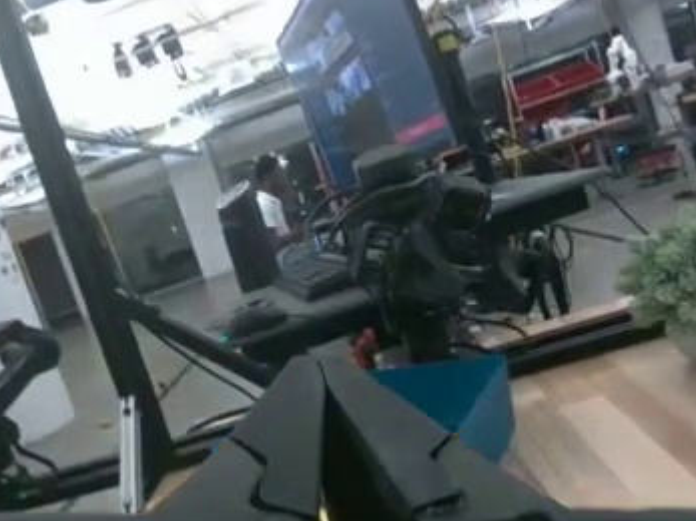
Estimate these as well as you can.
Depth to the spot at (211,171), please. Measure in meters.
4.73

Quick one: depth of the spot at (169,229)? Measure in meters.
4.66

Depth estimate for the spot at (398,197), please. Measure in meters.
0.65

Roughly how far is the spot at (169,229) from the spot at (398,197) in the actual scene? Measure in meters.
4.23

How much distance separates the camera from the spot at (688,369)? Measure in meters.
0.68

